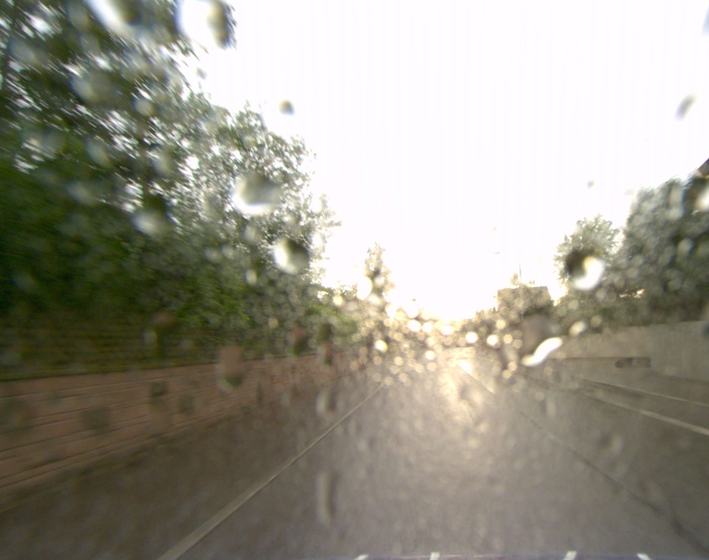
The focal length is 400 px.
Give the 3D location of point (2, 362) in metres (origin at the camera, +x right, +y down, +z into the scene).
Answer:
(-4.08, 1.06, 5.68)

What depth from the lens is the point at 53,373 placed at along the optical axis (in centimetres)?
660

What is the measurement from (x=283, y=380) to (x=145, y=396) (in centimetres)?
574

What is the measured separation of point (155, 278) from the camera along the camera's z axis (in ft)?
27.0

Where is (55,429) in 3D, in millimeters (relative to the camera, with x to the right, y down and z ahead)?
(-3489, 1845, 5420)

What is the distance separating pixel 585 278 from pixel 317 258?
91.3ft

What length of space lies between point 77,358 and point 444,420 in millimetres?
6221

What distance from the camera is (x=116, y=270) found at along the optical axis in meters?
7.12

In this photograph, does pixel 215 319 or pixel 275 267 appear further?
pixel 275 267

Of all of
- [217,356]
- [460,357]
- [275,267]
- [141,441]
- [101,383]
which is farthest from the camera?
[460,357]

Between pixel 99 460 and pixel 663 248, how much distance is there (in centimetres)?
1451

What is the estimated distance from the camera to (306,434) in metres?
7.71

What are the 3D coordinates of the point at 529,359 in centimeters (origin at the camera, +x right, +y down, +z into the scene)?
(1255, 552, 2665)

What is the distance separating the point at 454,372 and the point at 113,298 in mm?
16885

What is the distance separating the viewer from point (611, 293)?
99.2 ft

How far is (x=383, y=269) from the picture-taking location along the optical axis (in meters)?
62.9

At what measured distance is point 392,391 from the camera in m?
14.2

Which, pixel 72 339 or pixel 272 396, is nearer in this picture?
pixel 72 339

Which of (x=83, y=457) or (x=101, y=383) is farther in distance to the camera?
(x=101, y=383)

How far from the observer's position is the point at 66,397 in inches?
223

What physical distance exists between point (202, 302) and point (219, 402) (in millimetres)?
2188

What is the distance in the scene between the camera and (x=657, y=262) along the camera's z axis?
1259 centimetres

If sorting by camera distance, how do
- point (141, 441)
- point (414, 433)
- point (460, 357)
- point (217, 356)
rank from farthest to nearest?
point (460, 357) → point (217, 356) → point (414, 433) → point (141, 441)
